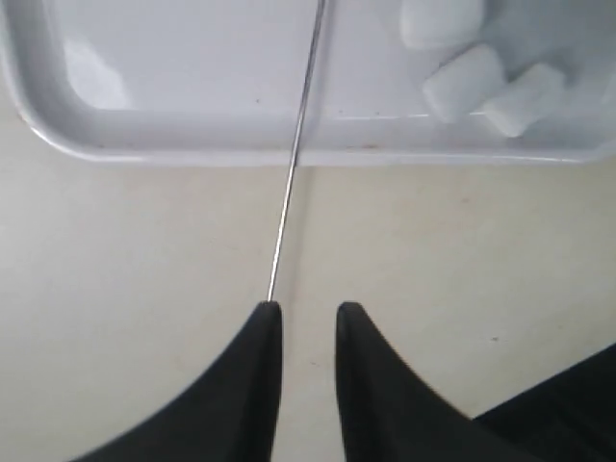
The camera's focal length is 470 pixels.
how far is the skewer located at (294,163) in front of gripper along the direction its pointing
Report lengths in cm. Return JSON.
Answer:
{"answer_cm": 10.0}
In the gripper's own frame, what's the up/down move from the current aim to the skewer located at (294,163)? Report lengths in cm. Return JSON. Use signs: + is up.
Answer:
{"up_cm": 1.8}
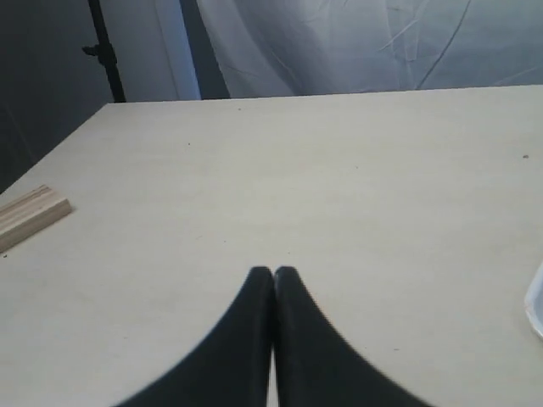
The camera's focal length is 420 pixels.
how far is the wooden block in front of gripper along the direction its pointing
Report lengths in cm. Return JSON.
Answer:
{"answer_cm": 29.3}
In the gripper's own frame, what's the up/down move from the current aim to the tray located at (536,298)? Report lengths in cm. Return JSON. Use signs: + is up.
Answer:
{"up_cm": -10.6}
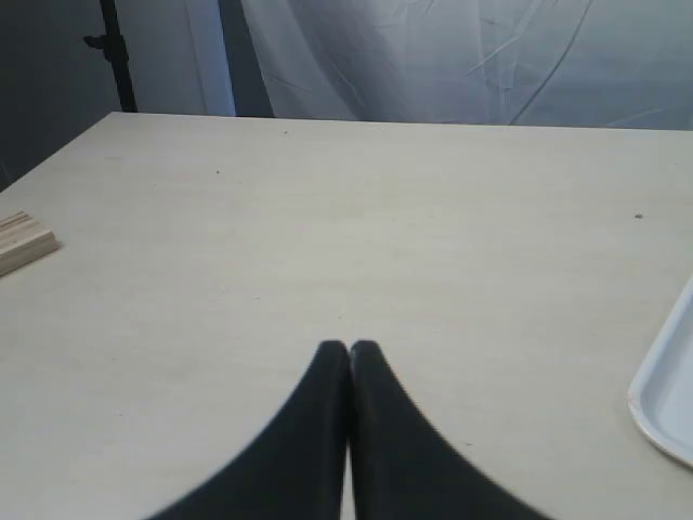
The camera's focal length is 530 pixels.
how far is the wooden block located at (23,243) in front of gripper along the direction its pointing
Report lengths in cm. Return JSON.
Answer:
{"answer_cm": 29.6}
